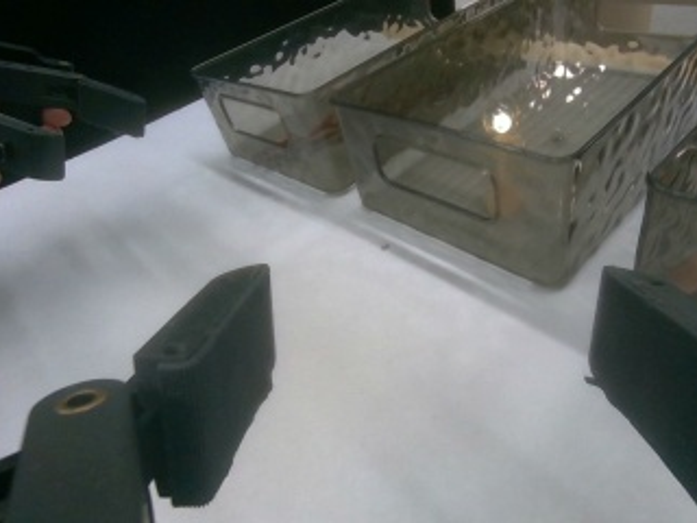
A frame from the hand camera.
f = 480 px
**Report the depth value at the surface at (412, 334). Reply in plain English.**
Looking through the camera, the surface at (412, 334) is about 0.233 m away.

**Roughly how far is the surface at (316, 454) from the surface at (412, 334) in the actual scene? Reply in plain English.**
The surface at (412, 334) lies at a distance from the surface at (316, 454) of about 0.072 m.

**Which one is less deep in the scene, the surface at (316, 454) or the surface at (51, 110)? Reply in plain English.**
Out of the surface at (316, 454) and the surface at (51, 110), closest to the camera is the surface at (316, 454).

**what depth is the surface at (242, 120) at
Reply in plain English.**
The surface at (242, 120) lies at roughly 0.374 m from the camera.

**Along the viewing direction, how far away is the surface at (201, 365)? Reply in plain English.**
From the look of it, the surface at (201, 365) is 0.067 m from the camera.

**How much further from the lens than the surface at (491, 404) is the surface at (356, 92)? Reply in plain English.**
The surface at (356, 92) sits deeper in the scene than the surface at (491, 404), by 0.099 m.

